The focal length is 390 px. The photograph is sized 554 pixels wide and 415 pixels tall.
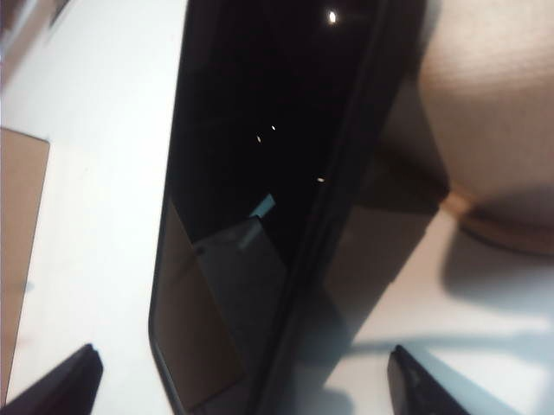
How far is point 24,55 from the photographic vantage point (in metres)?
0.599

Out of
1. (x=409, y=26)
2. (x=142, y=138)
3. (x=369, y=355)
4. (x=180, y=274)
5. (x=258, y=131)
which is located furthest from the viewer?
(x=142, y=138)

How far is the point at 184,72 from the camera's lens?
117 millimetres

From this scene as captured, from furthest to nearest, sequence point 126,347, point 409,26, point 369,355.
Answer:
point 126,347, point 369,355, point 409,26

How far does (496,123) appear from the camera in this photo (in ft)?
0.214

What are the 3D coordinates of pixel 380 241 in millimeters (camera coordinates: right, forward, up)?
(30, 119, -11)

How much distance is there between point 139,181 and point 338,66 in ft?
0.648

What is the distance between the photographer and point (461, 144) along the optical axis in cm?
7.7

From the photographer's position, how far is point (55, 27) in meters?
0.493

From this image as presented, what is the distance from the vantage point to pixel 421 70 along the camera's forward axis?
6.7cm

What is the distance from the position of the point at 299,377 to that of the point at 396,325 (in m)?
0.039

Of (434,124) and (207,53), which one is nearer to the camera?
(434,124)

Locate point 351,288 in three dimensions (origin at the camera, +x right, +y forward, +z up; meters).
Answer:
(0.021, 0.122, -0.026)

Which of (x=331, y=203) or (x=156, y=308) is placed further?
(x=156, y=308)

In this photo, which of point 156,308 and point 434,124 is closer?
point 434,124

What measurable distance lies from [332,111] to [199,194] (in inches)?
2.31

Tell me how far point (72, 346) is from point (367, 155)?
0.847 ft

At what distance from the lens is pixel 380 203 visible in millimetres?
122

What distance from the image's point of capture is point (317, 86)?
0.073 metres

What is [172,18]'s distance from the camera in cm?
25.9

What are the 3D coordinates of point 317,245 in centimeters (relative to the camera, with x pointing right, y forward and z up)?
(0.7, 8.0, -0.8)

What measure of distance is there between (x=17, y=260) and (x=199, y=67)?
32.9 cm
